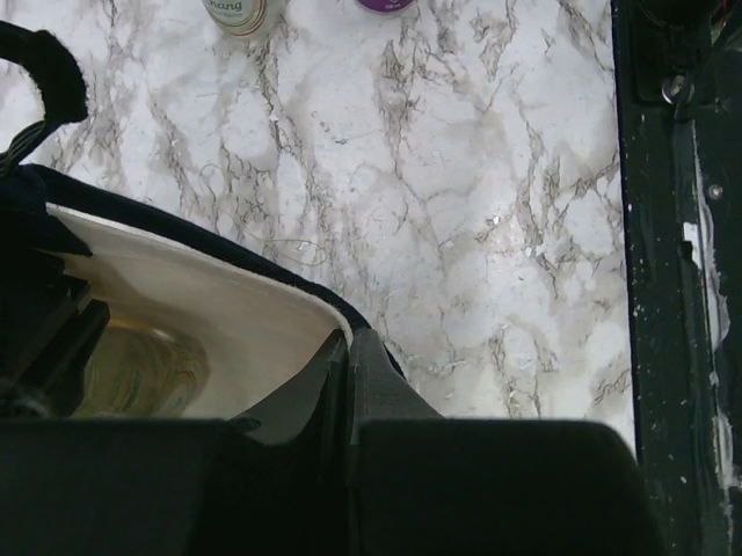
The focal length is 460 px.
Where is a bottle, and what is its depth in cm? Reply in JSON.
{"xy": [246, 17], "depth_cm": 38.2}
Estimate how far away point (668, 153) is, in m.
0.401
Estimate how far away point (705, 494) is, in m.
0.355
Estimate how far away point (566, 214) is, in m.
0.392
